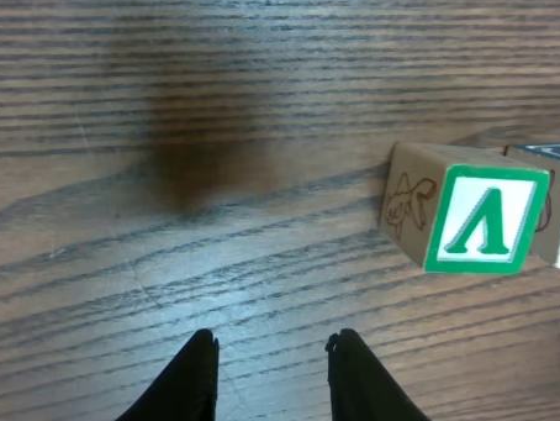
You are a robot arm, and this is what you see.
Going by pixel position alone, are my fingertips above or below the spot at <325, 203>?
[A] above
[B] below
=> B
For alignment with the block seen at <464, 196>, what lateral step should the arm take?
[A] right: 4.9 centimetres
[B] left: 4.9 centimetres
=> A
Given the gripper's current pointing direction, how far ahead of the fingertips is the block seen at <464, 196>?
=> 2.0 centimetres
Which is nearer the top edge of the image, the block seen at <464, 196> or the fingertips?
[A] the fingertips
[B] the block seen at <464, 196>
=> B
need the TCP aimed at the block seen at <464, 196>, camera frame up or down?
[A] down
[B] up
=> B
